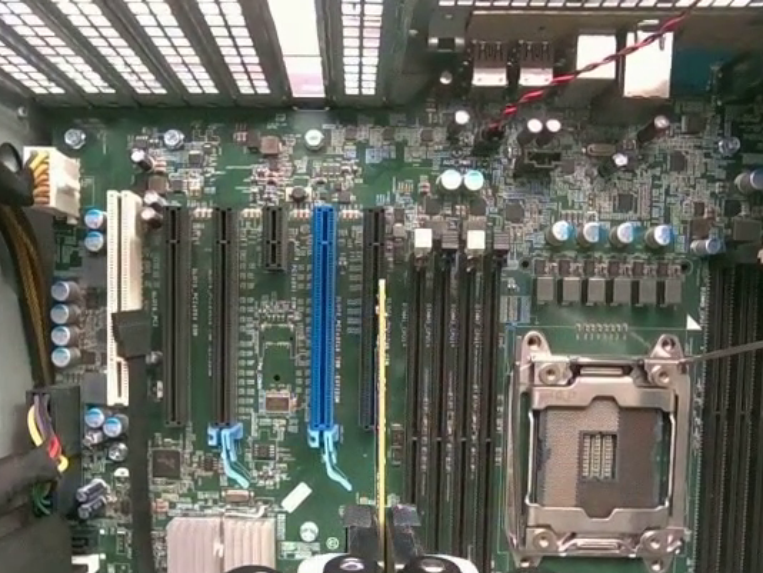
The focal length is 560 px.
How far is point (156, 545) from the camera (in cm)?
24.3
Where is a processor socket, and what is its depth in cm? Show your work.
Position in the image: (597, 425)
Edges: (594, 554), (600, 357)
Apparent span = √((600 − 594)² + (554 − 357)²) = 197 px
Real span ≈ 8.3 cm
Distance = focal length × real span ÷ apparent span = 560 × 8.3 ÷ 197 = 23.6 cm
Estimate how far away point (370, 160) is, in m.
0.23
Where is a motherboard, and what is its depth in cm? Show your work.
Position in the image: (543, 250)
Edges: (56, 362), (689, 362)
Apparent span = 689 − 56 = 633 px
Real span ≈ 26.0 cm
Distance = focal length × real span ÷ apparent span = 560 × 26.0 ÷ 633 = 23.0 cm
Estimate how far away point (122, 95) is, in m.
0.22
